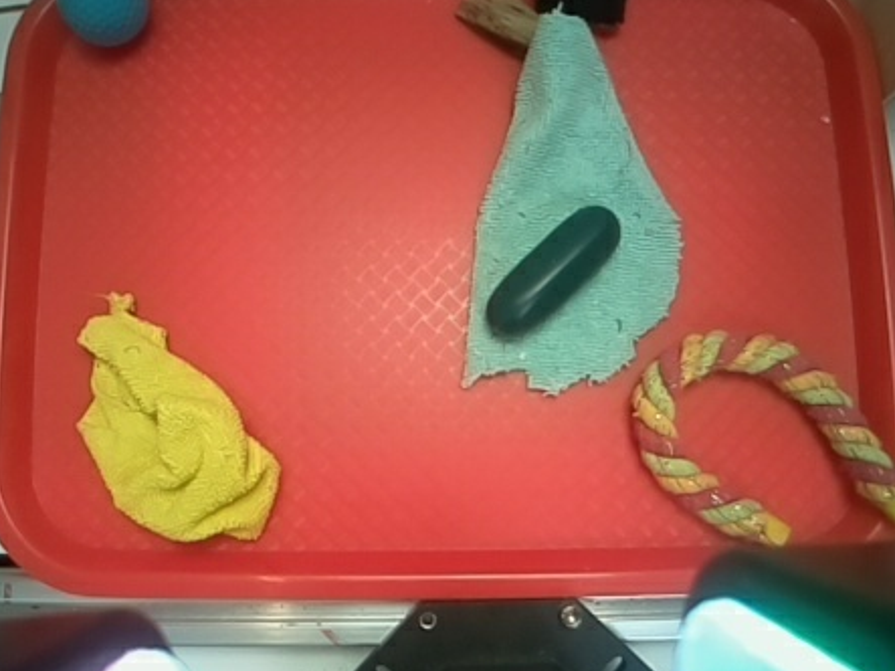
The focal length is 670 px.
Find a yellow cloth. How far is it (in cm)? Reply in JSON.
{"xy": [170, 435], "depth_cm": 25.4}
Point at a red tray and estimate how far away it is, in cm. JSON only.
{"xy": [338, 144], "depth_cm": 30.3}
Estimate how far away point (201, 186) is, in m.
0.301
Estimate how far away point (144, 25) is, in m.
0.313
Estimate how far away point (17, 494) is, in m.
0.275
